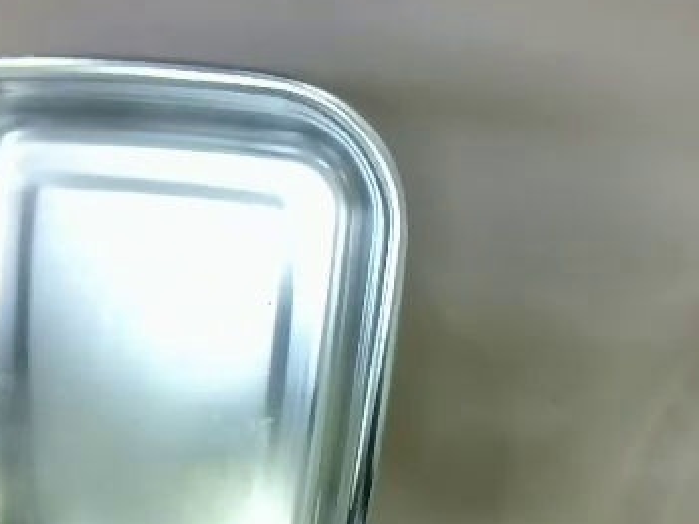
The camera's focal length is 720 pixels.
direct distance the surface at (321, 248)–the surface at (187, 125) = 48 mm
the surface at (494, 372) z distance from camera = 195 mm
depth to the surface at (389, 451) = 198 mm
